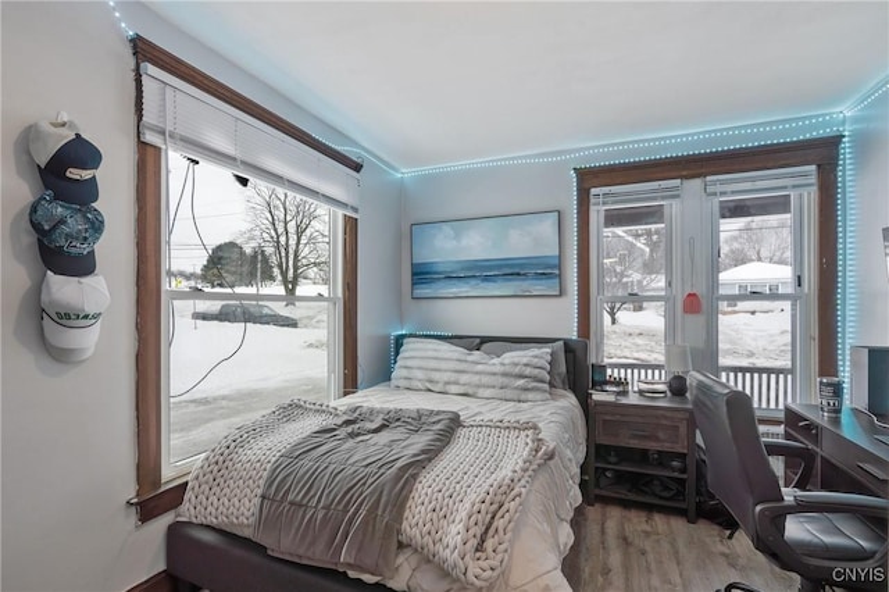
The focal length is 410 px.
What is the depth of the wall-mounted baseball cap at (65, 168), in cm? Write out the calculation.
Endpoints: (66, 120), (66, 202)
True size ≈ 27.6 cm
Size in pixels = 202 − 120 = 82 px
Distance = focal length × true size ÷ size in pixels = 410 × 27.6 ÷ 82 = 138.0 cm
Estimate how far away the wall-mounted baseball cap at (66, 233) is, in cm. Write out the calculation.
Endpoints: (51, 191), (51, 272)
True size ≈ 27.1 cm
Size in pixels = 272 − 191 = 81 px
Distance = focal length × true size ÷ size in pixels = 410 × 27.1 ÷ 81 = 137.2 cm
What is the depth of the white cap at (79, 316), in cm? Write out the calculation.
Endpoints: (74, 277), (74, 363)
True size ≈ 29.4 cm
Size in pixels = 363 − 277 = 86 px
Distance = focal length × true size ÷ size in pixels = 410 × 29.4 ÷ 86 = 140.2 cm
